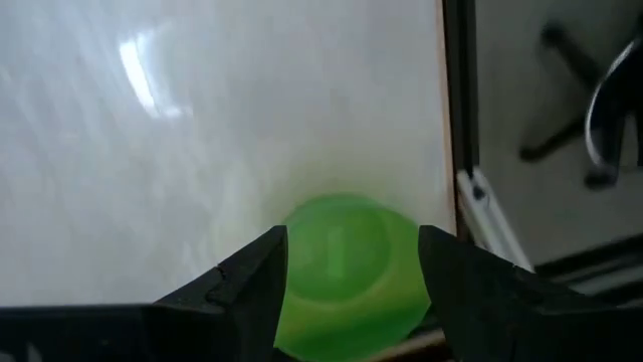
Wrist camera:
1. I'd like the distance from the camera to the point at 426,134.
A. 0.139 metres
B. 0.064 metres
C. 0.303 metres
C. 0.303 metres
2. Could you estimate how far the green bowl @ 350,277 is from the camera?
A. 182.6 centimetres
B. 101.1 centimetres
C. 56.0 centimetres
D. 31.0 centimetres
D. 31.0 centimetres
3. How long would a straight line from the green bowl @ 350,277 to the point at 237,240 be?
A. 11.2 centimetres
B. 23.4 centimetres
A. 11.2 centimetres
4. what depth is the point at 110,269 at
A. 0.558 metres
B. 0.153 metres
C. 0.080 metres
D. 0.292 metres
D. 0.292 metres
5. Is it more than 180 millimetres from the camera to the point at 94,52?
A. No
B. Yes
B. Yes
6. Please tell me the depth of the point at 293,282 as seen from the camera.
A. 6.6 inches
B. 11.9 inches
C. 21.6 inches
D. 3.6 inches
B. 11.9 inches
